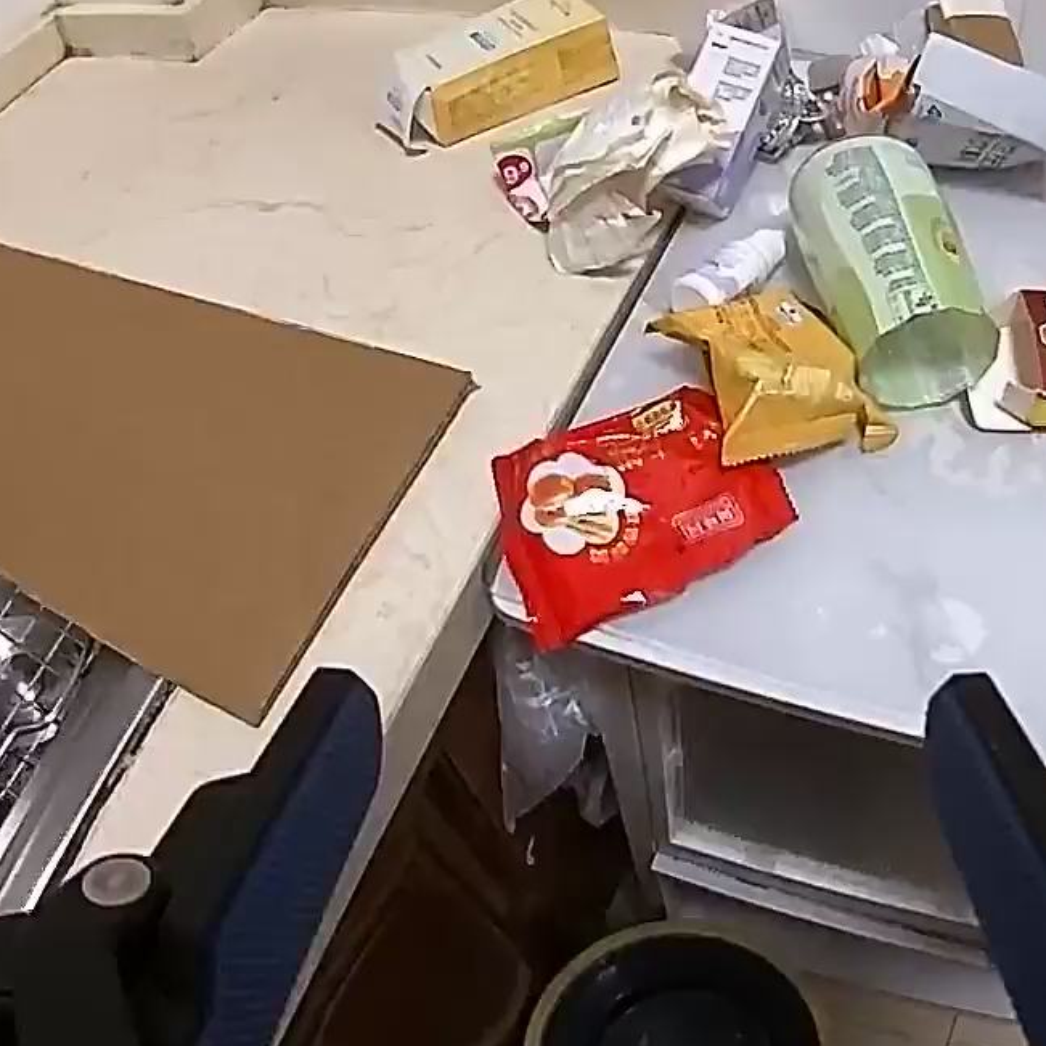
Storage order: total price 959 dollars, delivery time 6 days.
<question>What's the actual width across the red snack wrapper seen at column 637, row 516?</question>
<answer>About 8.9 cm, judging by the image.</answer>
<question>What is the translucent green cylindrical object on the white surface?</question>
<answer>It appears to be a green plastic container lying on its side, with printing on it.</answer>
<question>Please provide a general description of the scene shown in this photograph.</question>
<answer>The photograph shows a cluttered pair of adjoining surfaces, one cream and one white, strewn with empty-looking boxes, wrappers and other packaging. A flat brown sheet lies on the left, and the two dark jaws of a gripper extend into view from the bottom. A round, dark-lined container stands below the surfaces.</answer>
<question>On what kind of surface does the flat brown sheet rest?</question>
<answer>It rests on a cream-coloured countertop with faint veining.</answer>
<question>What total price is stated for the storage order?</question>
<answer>959 dollars</answer>
